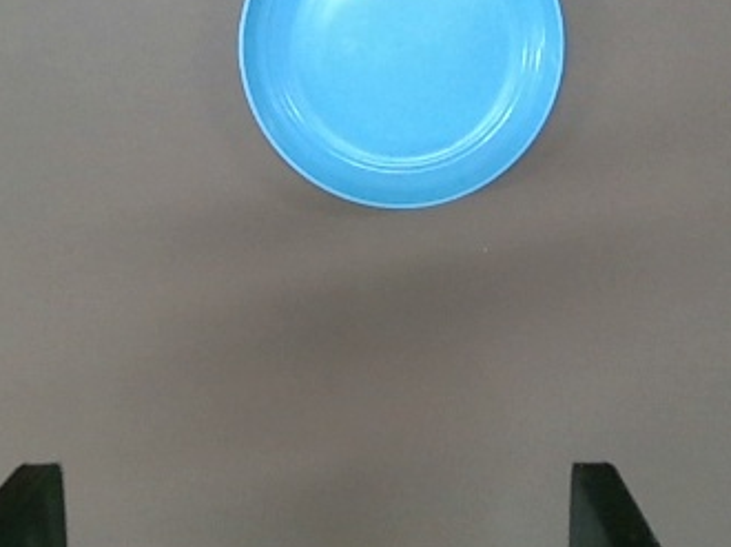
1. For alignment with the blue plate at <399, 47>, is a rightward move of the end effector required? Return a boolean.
True
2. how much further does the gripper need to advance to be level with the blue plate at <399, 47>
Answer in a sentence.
To be level with the blue plate at <399, 47>, the gripper must still advance 38.6 cm.
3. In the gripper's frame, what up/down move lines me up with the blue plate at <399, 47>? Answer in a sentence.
The up/down offset of the blue plate at <399, 47> from the tool axis, in the gripper's frame, is 9.8 cm up.
